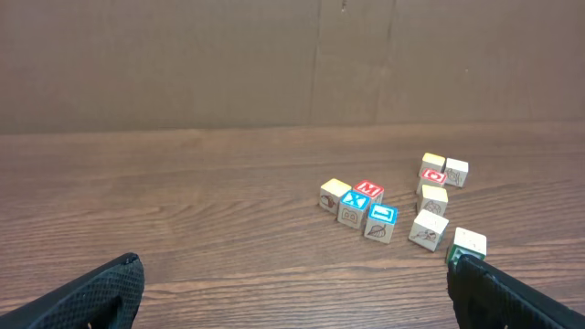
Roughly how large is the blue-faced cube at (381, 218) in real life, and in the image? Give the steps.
Real size: about 4.1 cm
Edges: (376, 240), (385, 206)
Size in the image = sqrt((385 - 376)^2 + (240 - 206)^2) = 35 px
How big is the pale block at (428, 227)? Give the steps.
Real size: about 3.7 cm
Edges: (420, 244), (435, 215)
Size in the image = sqrt((435 - 420)^2 + (244 - 215)^2) = 33 px
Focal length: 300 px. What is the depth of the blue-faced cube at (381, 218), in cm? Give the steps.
Depth = focal length * real size / size in the image = 300 * 4.1 / 35 = 35.1 cm
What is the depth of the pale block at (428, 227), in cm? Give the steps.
Depth = focal length * real size / size in the image = 300 * 3.7 / 33 = 33.6 cm
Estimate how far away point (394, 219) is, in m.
0.331
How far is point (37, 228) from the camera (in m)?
0.337
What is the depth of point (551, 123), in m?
0.712
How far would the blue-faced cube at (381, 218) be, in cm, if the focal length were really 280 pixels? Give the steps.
Depth = focal length * real size / size in the image = 280 * 4.1 / 35 = 32.8 cm
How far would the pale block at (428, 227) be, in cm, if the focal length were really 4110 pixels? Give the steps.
Depth = focal length * real size / size in the image = 4110 * 3.7 / 33 = 460.8 cm
